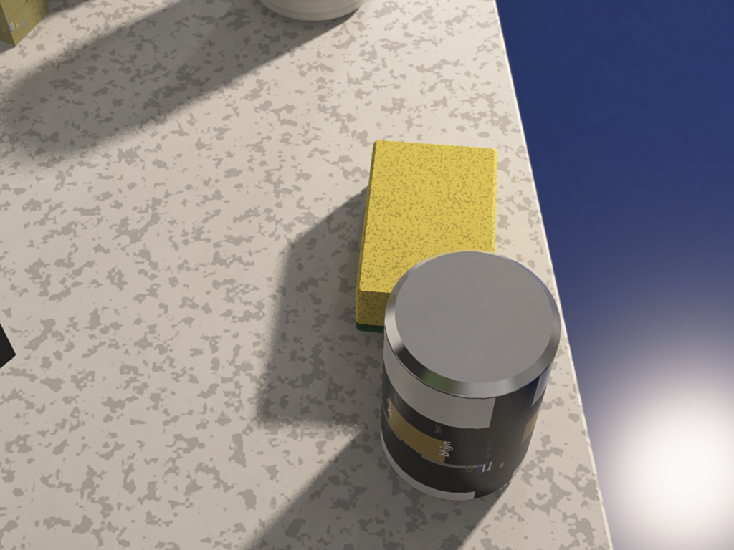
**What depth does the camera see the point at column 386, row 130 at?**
64.6 cm

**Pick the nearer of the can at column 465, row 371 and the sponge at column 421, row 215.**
the can

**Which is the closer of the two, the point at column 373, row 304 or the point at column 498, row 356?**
the point at column 498, row 356

